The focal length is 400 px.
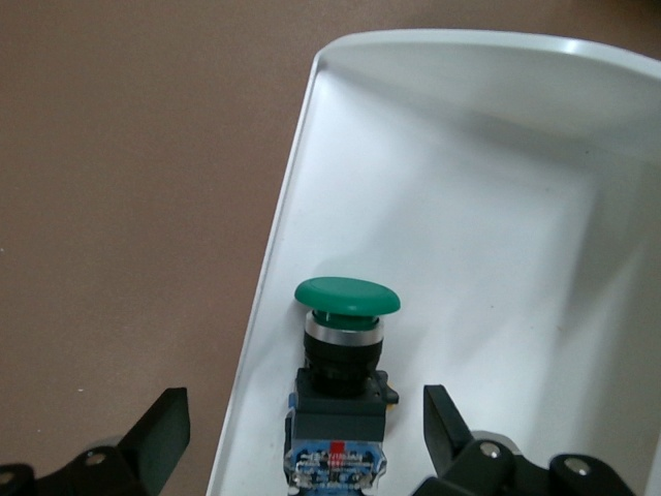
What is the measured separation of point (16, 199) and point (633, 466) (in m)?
0.35

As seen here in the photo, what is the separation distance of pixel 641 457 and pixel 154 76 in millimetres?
312

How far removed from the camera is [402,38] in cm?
13.1

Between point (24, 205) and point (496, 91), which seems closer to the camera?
point (496, 91)

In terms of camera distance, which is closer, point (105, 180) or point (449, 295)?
point (449, 295)

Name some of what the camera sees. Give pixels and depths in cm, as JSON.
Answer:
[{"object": "pulled-out drawer", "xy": [496, 185], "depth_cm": 19.1}]

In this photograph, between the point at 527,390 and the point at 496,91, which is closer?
the point at 496,91

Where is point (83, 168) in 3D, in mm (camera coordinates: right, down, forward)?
(-150, -48, 238)

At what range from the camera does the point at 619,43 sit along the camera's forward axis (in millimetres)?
255

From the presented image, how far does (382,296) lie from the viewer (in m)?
0.15

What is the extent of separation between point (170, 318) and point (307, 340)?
135 mm

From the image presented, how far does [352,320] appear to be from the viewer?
0.489ft

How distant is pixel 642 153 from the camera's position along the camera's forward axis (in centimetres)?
16.9

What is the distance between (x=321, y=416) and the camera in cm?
14.3

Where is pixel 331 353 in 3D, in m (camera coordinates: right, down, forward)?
(-0.001, 0.038, 0.145)

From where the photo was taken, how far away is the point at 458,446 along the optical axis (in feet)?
0.37

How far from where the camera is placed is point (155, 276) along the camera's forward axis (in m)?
0.25

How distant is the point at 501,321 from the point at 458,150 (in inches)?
3.44
